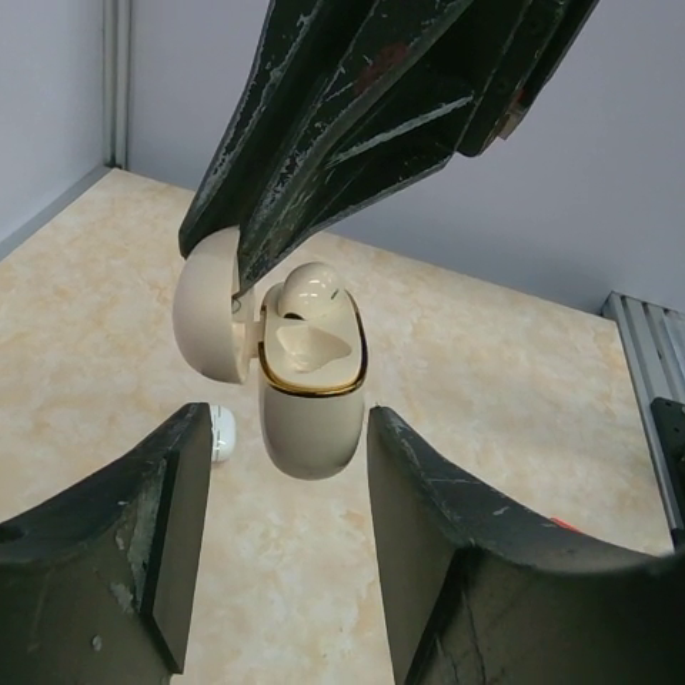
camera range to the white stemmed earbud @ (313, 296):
13.5 centimeters
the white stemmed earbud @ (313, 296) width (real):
1.6 centimeters
